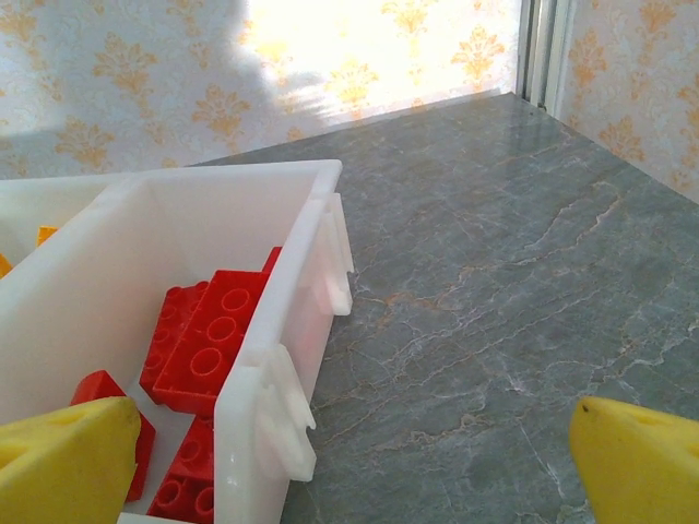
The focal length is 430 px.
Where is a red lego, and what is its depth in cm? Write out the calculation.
Location: (180, 300)
Opposite edges: (146, 391), (187, 287)
Span in the image = √((187 - 146)² + (391 - 287)²) = 112 px
True span ≈ 5.6 cm
Depth = focal length · true span / span in the image = 430 · 5.6 / 112 = 21.5 cm
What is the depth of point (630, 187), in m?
0.297
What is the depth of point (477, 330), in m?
0.219
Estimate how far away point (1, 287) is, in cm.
16.7
